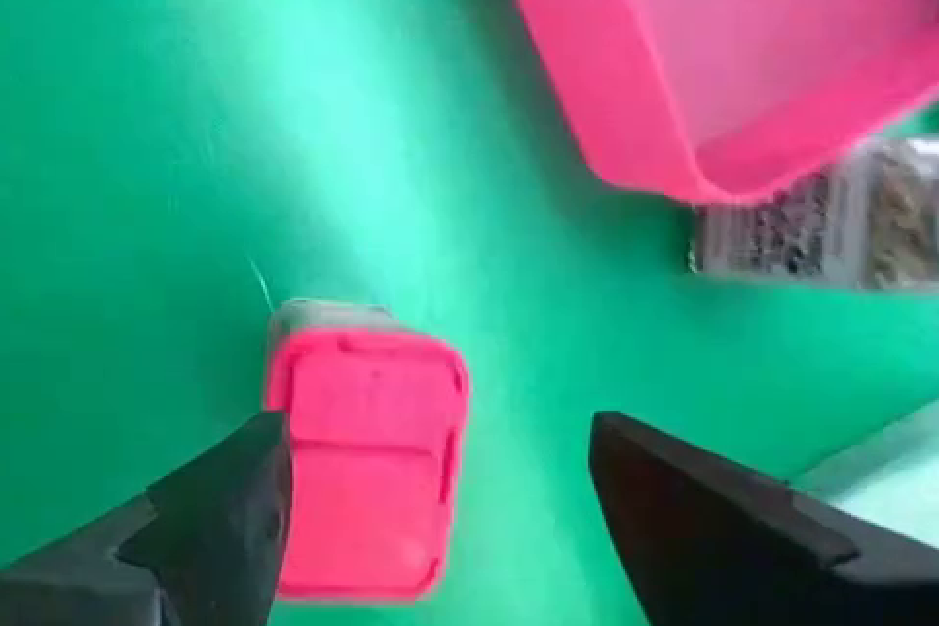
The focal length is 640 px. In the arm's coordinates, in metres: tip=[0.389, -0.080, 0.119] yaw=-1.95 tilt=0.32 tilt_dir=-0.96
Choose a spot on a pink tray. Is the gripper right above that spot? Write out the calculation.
Pink tray: pixel (727, 75)
Where the gripper would land: (421, 405)
Offset right in the picture ≈ 0.130 m
Offset up in the picture ≈ 0.099 m
Picture right, in the arm's axes = (cos(yaw), sin(yaw)) = (cos(-1.95), sin(-1.95)) = (-0.370, -0.929)
Picture up, in the arm's axes = (-sin(yaw), cos(yaw)) = (0.929, -0.370)
Move = offset right × picture right + offset up × picture up = 0.130 × (-0.370, -0.929) + 0.099 × (0.929, -0.370) = (0.044, -0.157) m
New position = tip + move = (0.389, -0.080) + (0.044, -0.157) = (0.433, -0.237) m
Length of the move = √(0.044² + (-0.157)²) = 0.163 m
Lined up (within 0.02 m)? 0.163 ≥ 0.02, so no
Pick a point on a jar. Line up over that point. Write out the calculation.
Jar: pixel (887, 223)
Where the gripper would land: (421, 405)
Offset right in the picture ≈ 0.129 m
Offset up in the picture ≈ 0.042 m
Picture right, in the arm's axes = (cos(yaw), sin(yaw)) = (cos(-1.95), sin(-1.95)) = (-0.370, -0.929)
Picture up, in the arm's axes = (-sin(yaw), cos(yaw)) = (0.929, -0.370)
Move = offset right × picture right + offset up × picture up = 0.129 × (-0.370, -0.929) + 0.042 × (0.929, -0.370) = (-0.009, -0.135) m
New position = tip + move = (0.389, -0.080) + (-0.009, -0.135) = (0.380, -0.215) m
Length of the move = √((-0.009)² + (-0.135)²) = 0.135 m
Lined up already (within 0.02 m)? 0.135 ≥ 0.02, so no
